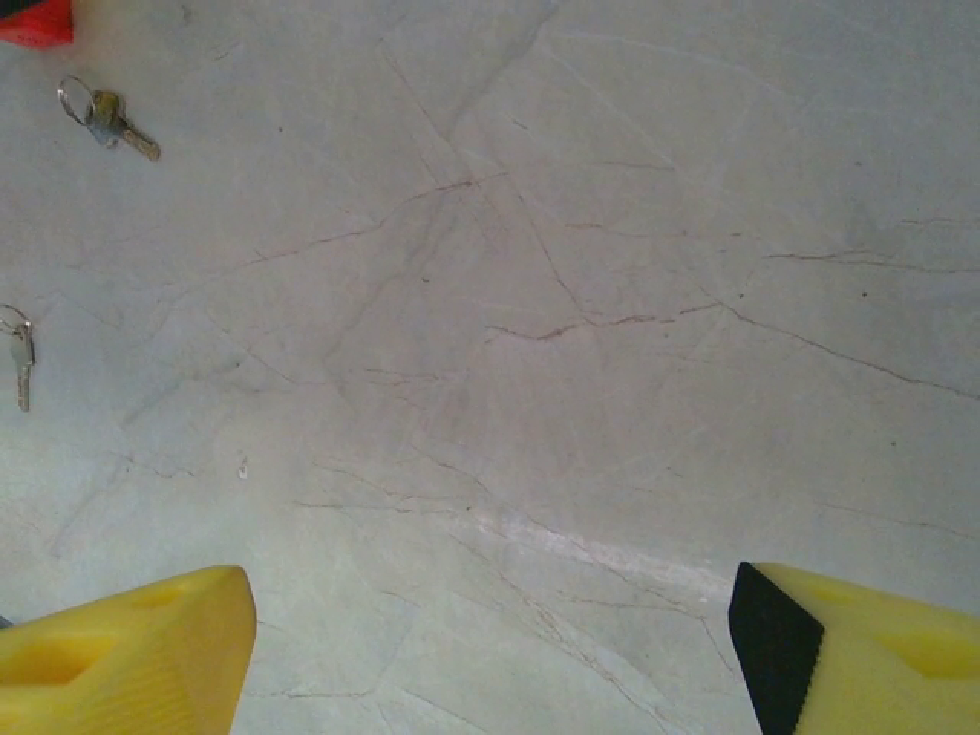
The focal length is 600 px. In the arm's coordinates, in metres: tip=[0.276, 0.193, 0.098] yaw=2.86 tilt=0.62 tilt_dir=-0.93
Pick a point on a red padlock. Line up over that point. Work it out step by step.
Red padlock: pixel (42, 26)
Spot straight below the gripper: (645, 465)
Error right in the picture ≈ -0.271 m
Error up in the picture ≈ 0.175 m
Picture right, in the arm's axes = (cos(yaw), sin(yaw)) = (cos(2.86), sin(2.86)) = (-0.961, 0.278)
Picture up, in the arm's axes = (-sin(yaw), cos(yaw)) = (-0.278, -0.961)
Move = error right × picture right + error up × picture up = -0.271 × (-0.961, 0.278) + 0.175 × (-0.278, -0.961) = (0.212, -0.244) m
Goal = tip + move = (0.276, 0.193) + (0.212, -0.244) = (0.488, -0.051) m
Distance to move = √(0.212² + (-0.244)²) = 0.323 m
Lined up before the move (within 0.02 m)? 0.323 ≥ 0.02, so no
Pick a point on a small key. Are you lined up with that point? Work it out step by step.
Small key: pixel (107, 123)
Spot straight below the gripper: (645, 465)
Error right in the picture ≈ -0.248 m
Error up in the picture ≈ 0.132 m
Picture right, in the arm's axes = (cos(yaw), sin(yaw)) = (cos(2.86), sin(2.86)) = (-0.961, 0.278)
Picture up, in the arm's axes = (-sin(yaw), cos(yaw)) = (-0.278, -0.961)
Move = error right × picture right + error up × picture up = -0.248 × (-0.961, 0.278) + 0.132 × (-0.278, -0.961) = (0.202, -0.196) m
Goal = tip + move = (0.276, 0.193) + (0.202, -0.196) = (0.478, -0.003) m
Distance to move = √(0.202² + (-0.196)²) = 0.281 m
Lined up (within 0.02 m)? 0.281 ≥ 0.02, so no
